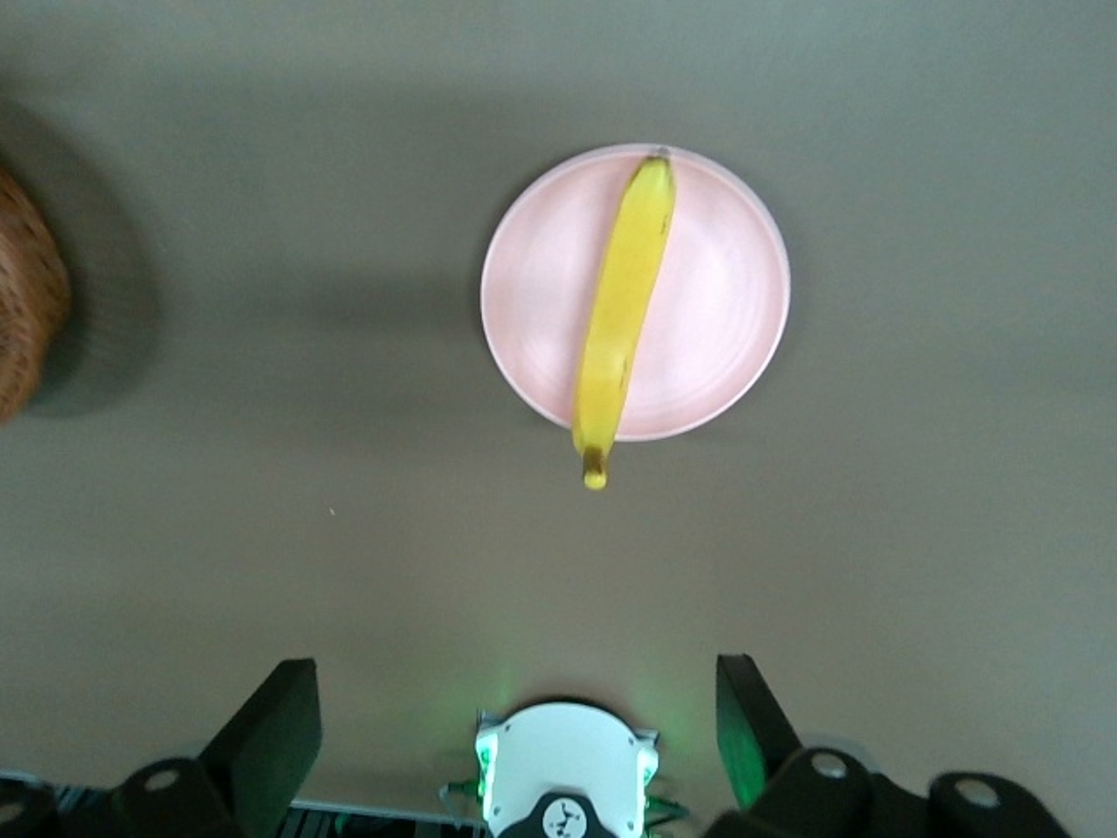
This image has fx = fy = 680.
**To push the woven wicker basket at (32, 271) off the farther of the photo's left and right edges, which side of it do I poke, left or right?
(a) left
(b) right**
(a)

**Facing the same way as the lens, would the woven wicker basket at (32, 271) be off to your right or left?
(a) left
(b) right**
(a)

